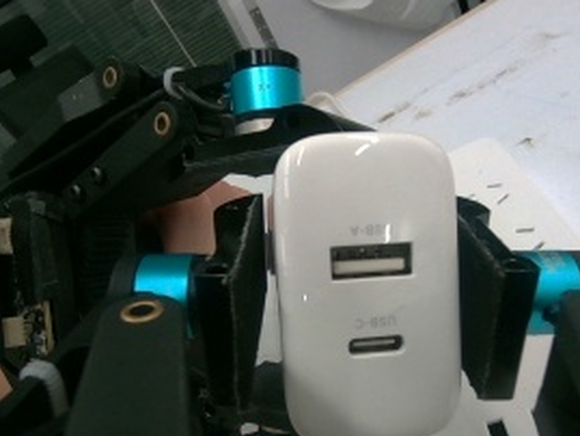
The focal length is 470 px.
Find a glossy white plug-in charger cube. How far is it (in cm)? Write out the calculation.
Pixel: (363, 219)
Edges: (280, 295), (456, 283)
Size in pixels = √((456 - 280)² + (295 - 283)²) = 176 px
True size ≈ 3.1 cm
Distance from the camera = focal length × true size / size in pixels = 470 × 3.1 / 176 = 8.3 cm
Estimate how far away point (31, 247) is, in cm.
12.7
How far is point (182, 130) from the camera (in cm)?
10.3
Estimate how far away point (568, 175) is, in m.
0.265
